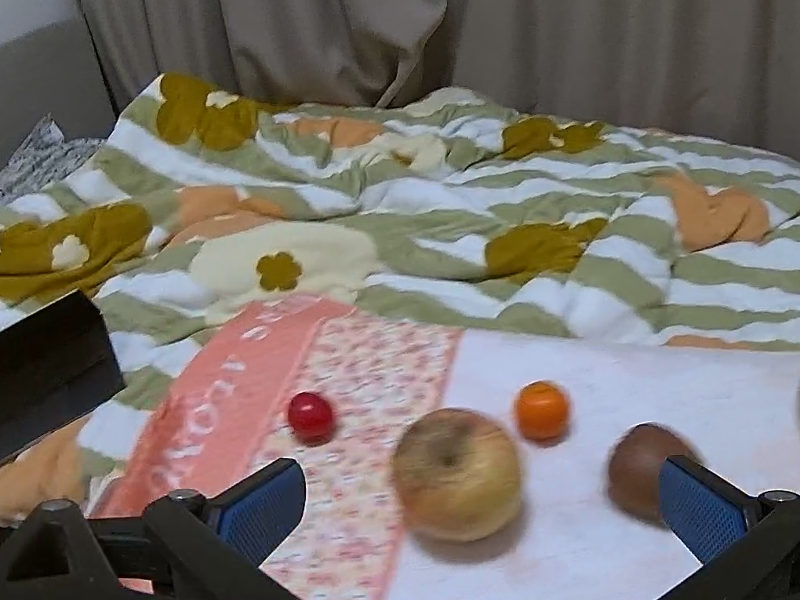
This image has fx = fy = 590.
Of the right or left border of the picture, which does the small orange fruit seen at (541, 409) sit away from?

Left

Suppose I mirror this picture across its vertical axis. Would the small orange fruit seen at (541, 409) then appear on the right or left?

Left

